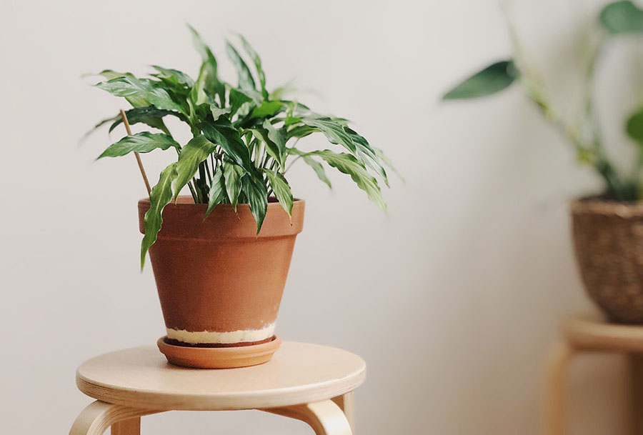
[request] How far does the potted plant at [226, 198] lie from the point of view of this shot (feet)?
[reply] Approx. 4.4 feet
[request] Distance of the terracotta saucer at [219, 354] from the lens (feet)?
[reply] Approx. 4.4 feet
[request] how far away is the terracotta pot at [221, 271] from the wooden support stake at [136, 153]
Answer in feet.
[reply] Approx. 0.6 feet
